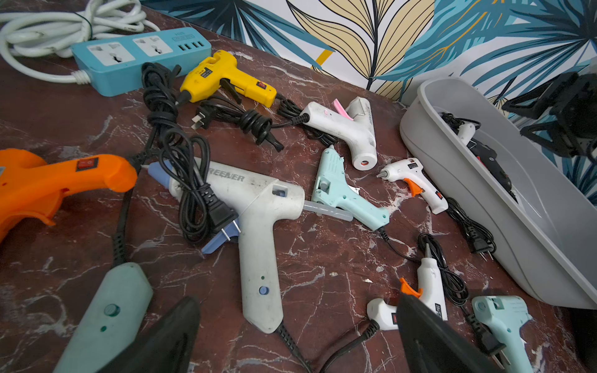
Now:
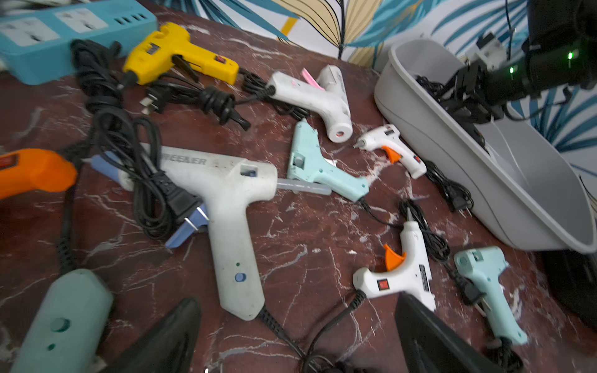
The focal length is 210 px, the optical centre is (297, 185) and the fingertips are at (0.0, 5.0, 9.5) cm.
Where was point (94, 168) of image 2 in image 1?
[149, 173]
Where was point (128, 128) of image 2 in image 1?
[188, 145]
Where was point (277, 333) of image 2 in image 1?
[292, 350]
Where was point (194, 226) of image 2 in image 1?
[228, 236]
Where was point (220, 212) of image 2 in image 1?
[251, 226]
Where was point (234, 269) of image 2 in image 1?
[259, 282]
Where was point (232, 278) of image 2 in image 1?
[256, 290]
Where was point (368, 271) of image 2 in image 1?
[383, 302]
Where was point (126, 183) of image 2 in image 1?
[174, 190]
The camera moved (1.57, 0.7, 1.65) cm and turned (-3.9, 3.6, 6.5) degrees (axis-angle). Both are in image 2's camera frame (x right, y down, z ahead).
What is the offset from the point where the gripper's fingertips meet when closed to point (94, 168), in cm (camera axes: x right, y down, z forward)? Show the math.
In image 1: (149, 173)
Lens distortion: small
Corrected for the turn = (149, 173) rotated by (3.9, -3.6, -6.5) degrees = (126, 176)
Parallax in x = 126 - 94 = 32 px
Pixels from centre = 126 - 297 = -171 px
Depth = (focal length * move right - pixels from centre * move ahead) / parallax = (210 * 1.57 - (-171) * 1.65) / 32 = (329.7 - (-282.15)) / 32 = 611.85 / 32 = 19.1 cm
Right of the camera ~ -18.6 cm
Down from the camera ~ -1.4 cm
Offset = (right, down, depth) - fingertips = (-18.6, -1.4, 19.1) - (0.0, 5.0, 9.5) = (-18.6, -6.4, 9.6) cm
Between the fingers? no
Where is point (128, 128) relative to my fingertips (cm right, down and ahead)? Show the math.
In image 1: (188, 145)
Lens distortion: small
Corrected for the turn = (188, 145) rotated by (3.9, -3.6, -6.5) degrees = (164, 142)
Parallax in x = 164 - 128 = 36 px
Pixels from centre = 164 - 297 = -133 px
Depth = (focal length * move right - pixels from centre * move ahead) / parallax = (210 * 1.57 - (-133) * 1.65) / 36 = (329.7 - (-219.45)) / 36 = 549.15 / 36 = 15.3 cm
Right of the camera ~ -12.4 cm
Down from the camera ~ -3.9 cm
Offset = (right, down, depth) - fingertips = (-12.4, -3.9, 15.3) - (0.0, 5.0, 9.5) = (-12.4, -8.9, 5.8) cm
Between the fingers? no
